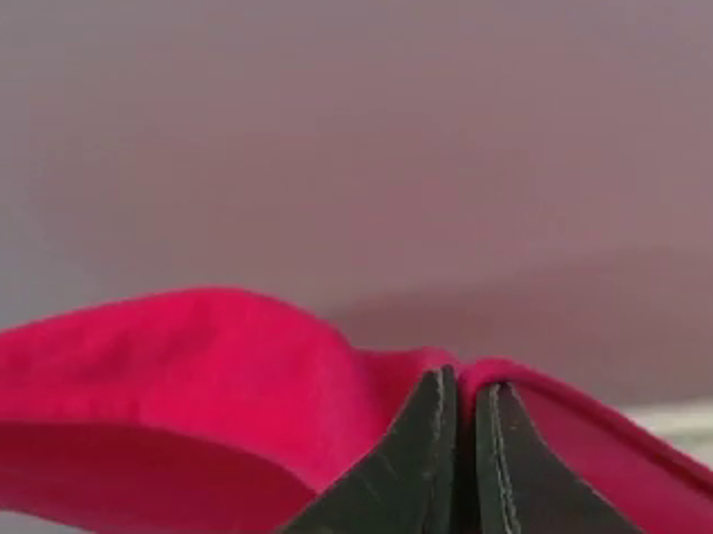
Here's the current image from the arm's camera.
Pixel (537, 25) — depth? 0.340 meters
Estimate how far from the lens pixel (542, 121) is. 0.388 meters
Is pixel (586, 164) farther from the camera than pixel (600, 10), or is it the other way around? pixel (586, 164)
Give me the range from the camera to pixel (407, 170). 0.443 meters
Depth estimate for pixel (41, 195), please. 0.555 meters
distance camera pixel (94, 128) 0.479 meters
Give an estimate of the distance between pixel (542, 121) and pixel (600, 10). 0.071 meters
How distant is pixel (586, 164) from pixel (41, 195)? 0.330 meters
